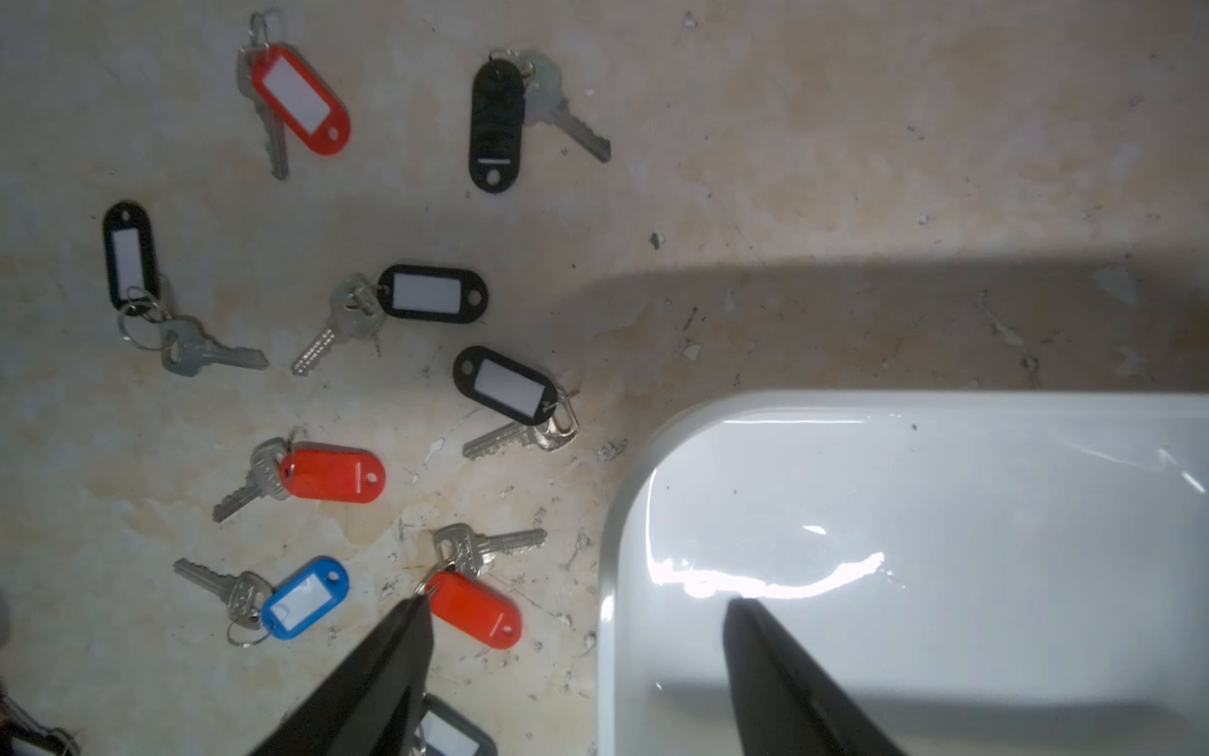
In camera terms, the target is the red-tagged key near (287, 82): what left/right, up/down and forward/back move should the small silver metal key near (354, 319) make to get there?
A. left 2.6 cm, up 9.6 cm, back 0.6 cm B. left 2.6 cm, down 9.6 cm, back 0.6 cm C. right 2.6 cm, up 9.6 cm, back 0.6 cm D. right 2.6 cm, down 9.6 cm, back 0.6 cm
=> A. left 2.6 cm, up 9.6 cm, back 0.6 cm
Would the blue tag have to shift to the right or to the left to be centred horizontally in the shot?
A. left B. right
=> B. right
To drag the red-tagged key near (287, 82) across to the blue tag, does it go up or down in the image?
A. down B. up
=> A. down
With the gripper camera view in mind, would the red-tagged key near (287, 82) be narrower than 4 cm?
A. Yes B. No
=> A. Yes
